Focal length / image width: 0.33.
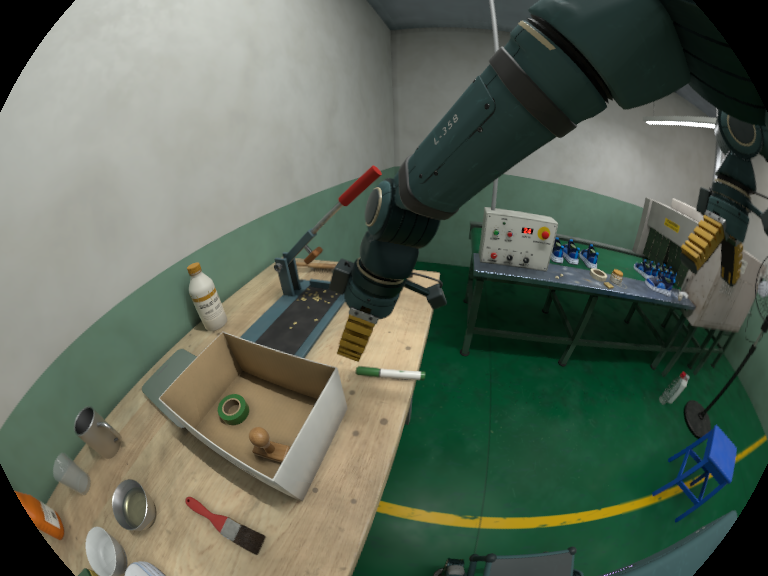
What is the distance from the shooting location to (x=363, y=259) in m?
0.29

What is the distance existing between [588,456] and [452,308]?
1606 millimetres

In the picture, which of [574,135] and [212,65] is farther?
[574,135]

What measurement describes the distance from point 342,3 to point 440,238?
245.3 cm

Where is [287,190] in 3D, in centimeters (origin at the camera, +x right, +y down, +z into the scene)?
(-41.0, -41.4, 97.4)

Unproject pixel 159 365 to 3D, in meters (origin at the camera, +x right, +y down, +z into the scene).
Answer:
(-0.599, 0.207, 0.469)

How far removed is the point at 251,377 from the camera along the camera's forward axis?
0.47 metres

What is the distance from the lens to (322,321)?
62.1cm

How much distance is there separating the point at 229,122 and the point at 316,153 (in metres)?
0.57

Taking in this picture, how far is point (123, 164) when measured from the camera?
1.026 feet

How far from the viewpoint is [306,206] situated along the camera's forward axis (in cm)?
113.2

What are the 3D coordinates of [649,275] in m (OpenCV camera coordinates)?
(1.890, -0.089, 1.099)

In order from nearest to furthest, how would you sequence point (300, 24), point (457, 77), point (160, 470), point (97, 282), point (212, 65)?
point (160, 470) < point (97, 282) < point (212, 65) < point (300, 24) < point (457, 77)

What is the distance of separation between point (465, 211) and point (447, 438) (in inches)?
85.85

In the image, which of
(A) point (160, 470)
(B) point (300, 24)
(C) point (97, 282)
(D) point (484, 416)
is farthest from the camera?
(D) point (484, 416)

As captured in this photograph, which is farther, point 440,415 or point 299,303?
point 440,415

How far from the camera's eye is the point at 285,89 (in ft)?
2.55

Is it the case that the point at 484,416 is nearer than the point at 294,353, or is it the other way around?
the point at 294,353

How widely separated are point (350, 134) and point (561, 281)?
59.21 inches

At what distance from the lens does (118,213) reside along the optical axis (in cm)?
33.7

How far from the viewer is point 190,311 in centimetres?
59.8

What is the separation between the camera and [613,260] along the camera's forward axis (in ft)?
4.51

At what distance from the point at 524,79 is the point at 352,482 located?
470mm
